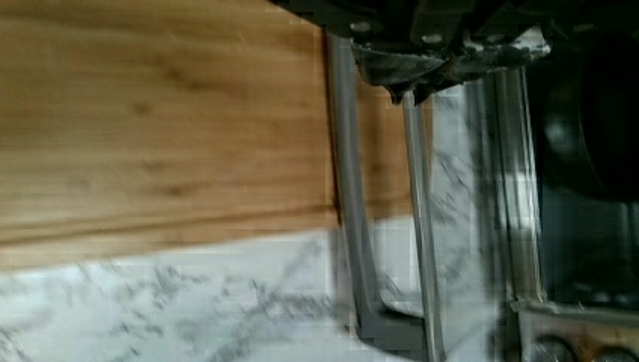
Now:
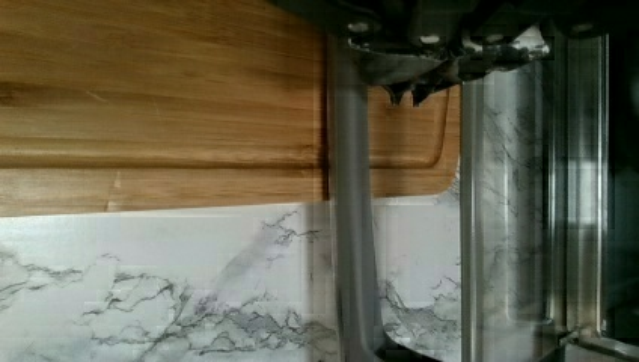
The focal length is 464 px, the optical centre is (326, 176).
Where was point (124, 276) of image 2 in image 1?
[231, 280]
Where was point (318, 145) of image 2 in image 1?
[332, 194]
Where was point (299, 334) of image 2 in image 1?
[330, 308]
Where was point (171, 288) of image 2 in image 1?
[255, 285]
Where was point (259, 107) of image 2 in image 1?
[297, 177]
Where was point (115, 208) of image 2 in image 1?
[226, 241]
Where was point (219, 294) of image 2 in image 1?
[282, 287]
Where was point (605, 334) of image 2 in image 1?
[545, 300]
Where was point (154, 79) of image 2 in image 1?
[241, 170]
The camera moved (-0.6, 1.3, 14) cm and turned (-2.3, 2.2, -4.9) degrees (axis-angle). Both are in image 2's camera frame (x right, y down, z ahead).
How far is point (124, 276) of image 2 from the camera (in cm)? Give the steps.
Same point in image 1: (231, 280)
Lens distortion: small
Corrected for the turn = (231, 280) rotated by (2.3, -2.2, 4.9) degrees = (205, 252)
Parallax in x = 205 − 124 = 81 px
Pixels from centre = 205 − 326 = -121 px
Depth = (focal length × move right − pixels from centre × move ahead) / parallax = (464 × (-0.6) − (-121) × 14) / 81 = (-278.4 − (-1694)) / 81 = 1415.6 / 81 = 17.5 cm
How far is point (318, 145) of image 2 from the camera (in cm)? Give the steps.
Same point in image 1: (332, 194)
Lens distortion: small
Corrected for the turn = (332, 194) rotated by (2.3, -2.2, 4.9) degrees = (313, 175)
Parallax in y = 175 − 145 = 30 px
Pixels from centre = 175 − 176 = -1 px
Depth = (focal length × move down − pixels from centre × move ahead) / parallax = (464 × 1.3 − (-1) × 14) / 30 = (603.2 − (-14)) / 30 = 617.2 / 30 = 20.6 cm
